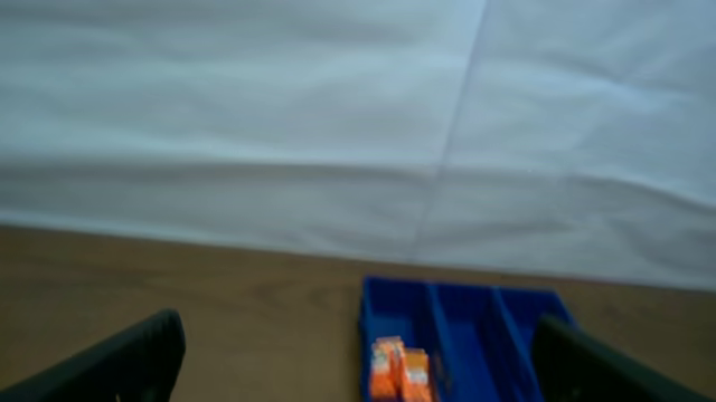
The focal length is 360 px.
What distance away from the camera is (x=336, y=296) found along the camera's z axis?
597 mm

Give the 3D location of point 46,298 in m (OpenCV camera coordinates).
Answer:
(-0.423, 0.135, 0.501)

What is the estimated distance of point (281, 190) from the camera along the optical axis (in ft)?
1.99

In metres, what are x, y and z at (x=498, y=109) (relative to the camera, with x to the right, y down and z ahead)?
(0.230, -0.143, 0.560)

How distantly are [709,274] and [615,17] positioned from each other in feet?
2.08

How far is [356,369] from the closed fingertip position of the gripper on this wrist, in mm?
443

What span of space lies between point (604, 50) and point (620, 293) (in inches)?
19.52

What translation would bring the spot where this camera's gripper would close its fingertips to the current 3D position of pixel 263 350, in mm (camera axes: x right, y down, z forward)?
(-118, 167, 397)

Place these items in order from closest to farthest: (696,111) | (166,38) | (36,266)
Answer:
(166,38), (36,266), (696,111)

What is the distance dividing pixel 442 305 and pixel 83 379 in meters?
0.55

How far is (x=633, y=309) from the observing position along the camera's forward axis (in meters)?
0.70

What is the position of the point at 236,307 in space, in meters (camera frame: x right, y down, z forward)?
(-0.171, 0.160, 0.545)

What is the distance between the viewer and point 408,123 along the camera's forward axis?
56.2cm

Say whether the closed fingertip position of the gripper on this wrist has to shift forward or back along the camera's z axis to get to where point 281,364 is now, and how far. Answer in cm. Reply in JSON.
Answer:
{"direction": "forward", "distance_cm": 38.4}

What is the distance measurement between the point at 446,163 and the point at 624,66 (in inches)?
11.62

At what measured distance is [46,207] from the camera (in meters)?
0.59

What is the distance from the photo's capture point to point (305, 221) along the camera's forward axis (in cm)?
64.1

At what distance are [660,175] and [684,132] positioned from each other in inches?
3.12

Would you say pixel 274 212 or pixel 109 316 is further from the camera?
pixel 274 212

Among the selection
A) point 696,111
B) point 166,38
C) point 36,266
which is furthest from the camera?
point 696,111

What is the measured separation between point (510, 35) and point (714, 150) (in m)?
0.44

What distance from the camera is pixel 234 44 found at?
499 mm

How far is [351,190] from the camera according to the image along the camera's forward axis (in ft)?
2.01

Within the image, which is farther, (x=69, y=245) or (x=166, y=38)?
(x=69, y=245)

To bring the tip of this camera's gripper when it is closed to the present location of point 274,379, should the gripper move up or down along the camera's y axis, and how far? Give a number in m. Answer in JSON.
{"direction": "down", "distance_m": 0.192}

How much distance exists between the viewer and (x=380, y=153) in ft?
1.91

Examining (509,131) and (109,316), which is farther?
(509,131)
